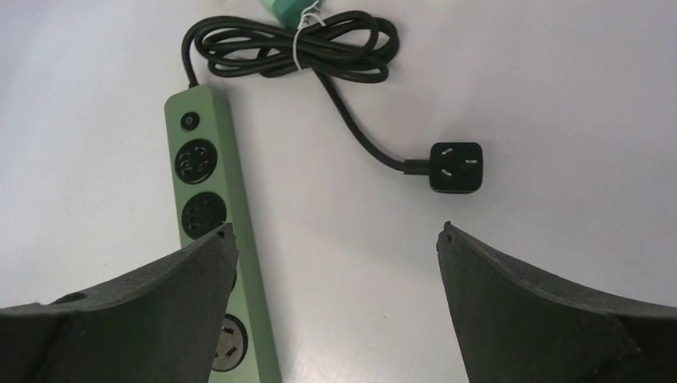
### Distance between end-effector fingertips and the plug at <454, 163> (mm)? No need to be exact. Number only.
116

